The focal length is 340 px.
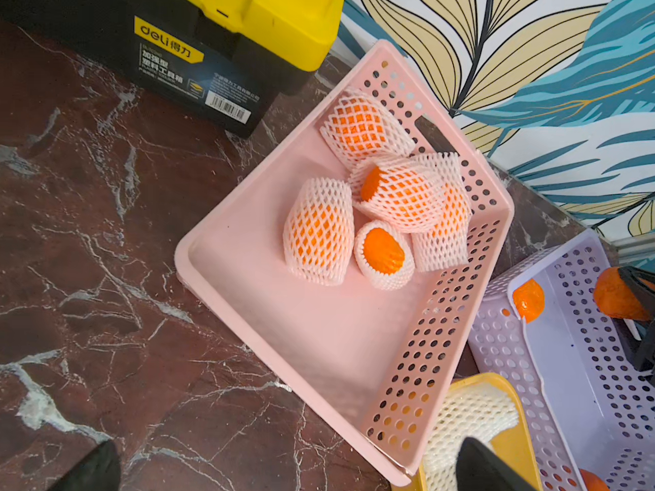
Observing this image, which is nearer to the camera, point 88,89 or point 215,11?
point 215,11

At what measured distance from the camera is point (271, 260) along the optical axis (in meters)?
0.345

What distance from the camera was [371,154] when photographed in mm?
398

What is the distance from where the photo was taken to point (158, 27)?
0.825 ft

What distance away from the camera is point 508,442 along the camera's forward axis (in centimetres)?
40.5

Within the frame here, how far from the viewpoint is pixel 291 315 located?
1.127ft

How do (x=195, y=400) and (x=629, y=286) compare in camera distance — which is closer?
(x=195, y=400)

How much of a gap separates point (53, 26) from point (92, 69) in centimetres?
3.9

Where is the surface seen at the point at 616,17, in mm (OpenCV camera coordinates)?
(321, -240, 439)

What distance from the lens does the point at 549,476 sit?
1.406 ft

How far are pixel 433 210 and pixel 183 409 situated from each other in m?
0.312

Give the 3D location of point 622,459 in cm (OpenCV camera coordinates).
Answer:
(44.0, 30.5, 55.9)

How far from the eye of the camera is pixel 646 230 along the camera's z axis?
0.779 m

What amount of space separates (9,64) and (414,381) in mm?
454

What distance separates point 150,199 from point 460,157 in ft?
1.189

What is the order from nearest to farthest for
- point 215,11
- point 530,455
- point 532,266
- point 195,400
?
point 215,11 → point 195,400 → point 530,455 → point 532,266

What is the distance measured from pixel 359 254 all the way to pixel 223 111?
0.614 ft

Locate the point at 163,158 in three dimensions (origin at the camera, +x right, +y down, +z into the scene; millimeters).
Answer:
(-159, -78, 313)

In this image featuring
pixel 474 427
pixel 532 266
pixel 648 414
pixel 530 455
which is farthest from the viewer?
pixel 648 414

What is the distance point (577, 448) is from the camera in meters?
0.547

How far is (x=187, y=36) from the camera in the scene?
25.6 cm

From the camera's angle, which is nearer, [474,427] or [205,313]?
[205,313]

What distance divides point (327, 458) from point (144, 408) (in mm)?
182
